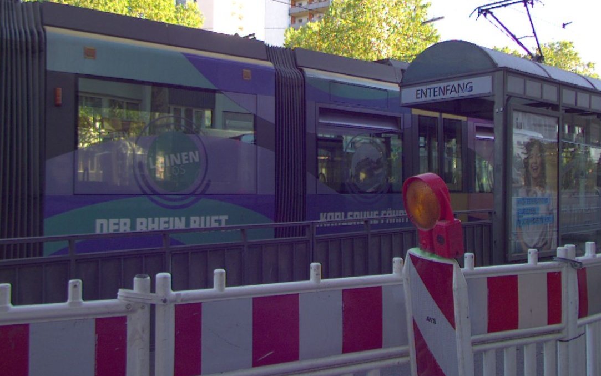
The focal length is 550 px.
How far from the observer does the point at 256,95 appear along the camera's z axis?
23.6 feet

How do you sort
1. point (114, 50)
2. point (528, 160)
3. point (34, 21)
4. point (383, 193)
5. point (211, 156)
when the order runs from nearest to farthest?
point (34, 21) → point (114, 50) → point (211, 156) → point (528, 160) → point (383, 193)

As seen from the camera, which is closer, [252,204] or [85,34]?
[85,34]

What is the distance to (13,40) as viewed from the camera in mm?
5325

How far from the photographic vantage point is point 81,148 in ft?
19.0

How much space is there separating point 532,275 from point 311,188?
3.08m

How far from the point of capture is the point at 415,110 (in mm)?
9283

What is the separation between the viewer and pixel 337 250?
16.9 ft

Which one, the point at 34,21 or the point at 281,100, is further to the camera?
the point at 281,100

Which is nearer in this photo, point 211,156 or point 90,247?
point 90,247

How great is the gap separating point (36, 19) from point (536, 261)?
22.2 ft

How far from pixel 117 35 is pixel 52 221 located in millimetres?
2155

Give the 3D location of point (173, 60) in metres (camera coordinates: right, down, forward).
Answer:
(-1.52, -1.47, 6.42)

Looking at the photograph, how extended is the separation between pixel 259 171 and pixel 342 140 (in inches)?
59.4

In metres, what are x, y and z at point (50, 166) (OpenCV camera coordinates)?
(-2.62, -0.21, 5.59)

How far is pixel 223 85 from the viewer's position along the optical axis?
6.84 metres

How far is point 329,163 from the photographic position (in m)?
7.73

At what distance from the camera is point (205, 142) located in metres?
6.72

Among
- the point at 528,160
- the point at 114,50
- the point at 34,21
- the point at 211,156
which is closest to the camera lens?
the point at 34,21

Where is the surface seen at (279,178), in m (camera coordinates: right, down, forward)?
(-0.29, -0.14, 7.44)

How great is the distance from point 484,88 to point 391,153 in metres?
2.14

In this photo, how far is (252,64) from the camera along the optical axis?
7253 mm

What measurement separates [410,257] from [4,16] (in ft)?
16.0
